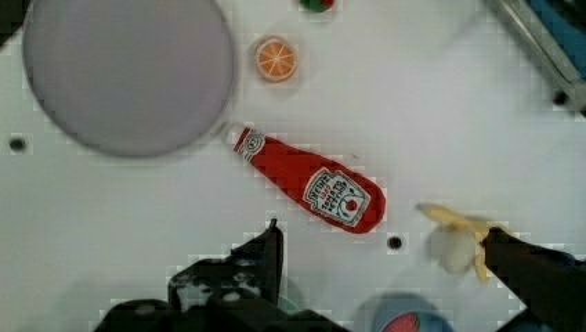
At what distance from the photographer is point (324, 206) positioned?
1.606ft

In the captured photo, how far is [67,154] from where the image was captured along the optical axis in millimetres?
541

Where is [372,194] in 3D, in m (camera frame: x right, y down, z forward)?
(0.084, 0.038, 0.493)

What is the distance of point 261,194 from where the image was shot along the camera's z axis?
1.778ft

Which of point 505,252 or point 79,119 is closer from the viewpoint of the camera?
point 505,252

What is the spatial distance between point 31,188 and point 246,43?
32.7 centimetres

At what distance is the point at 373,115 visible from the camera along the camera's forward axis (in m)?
0.552

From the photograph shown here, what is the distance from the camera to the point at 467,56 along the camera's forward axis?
557 mm

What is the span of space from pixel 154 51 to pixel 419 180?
1.170 feet

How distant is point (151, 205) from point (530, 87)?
19.88 inches

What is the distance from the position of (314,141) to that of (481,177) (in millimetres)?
215

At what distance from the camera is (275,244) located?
0.455 feet

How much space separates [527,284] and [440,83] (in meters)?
0.449

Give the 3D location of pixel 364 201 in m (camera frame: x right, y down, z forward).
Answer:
(0.074, 0.046, 0.487)

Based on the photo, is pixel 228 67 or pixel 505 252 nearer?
pixel 505 252

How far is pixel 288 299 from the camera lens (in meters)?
0.528

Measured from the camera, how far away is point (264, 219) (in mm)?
537

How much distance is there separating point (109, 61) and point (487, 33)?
0.471 m

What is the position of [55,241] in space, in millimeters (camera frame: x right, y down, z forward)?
(-305, 100, 535)

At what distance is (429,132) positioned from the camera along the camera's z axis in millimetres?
547
